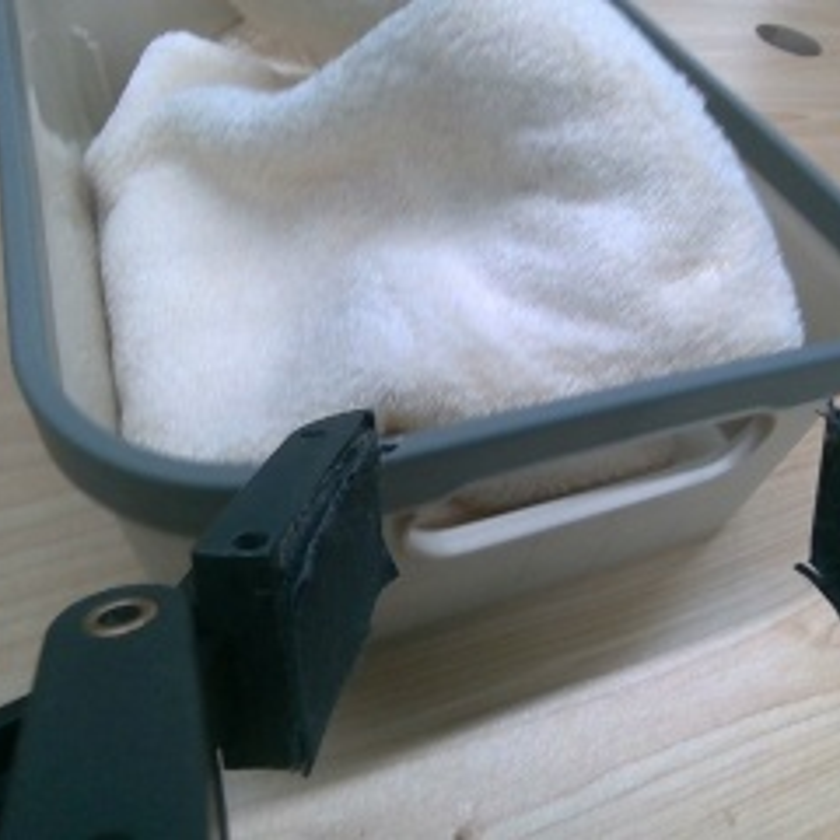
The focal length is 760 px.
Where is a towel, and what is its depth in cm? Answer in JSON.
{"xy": [435, 232], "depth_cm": 18.0}
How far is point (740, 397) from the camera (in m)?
0.151
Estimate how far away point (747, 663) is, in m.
0.208
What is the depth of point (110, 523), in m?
0.198
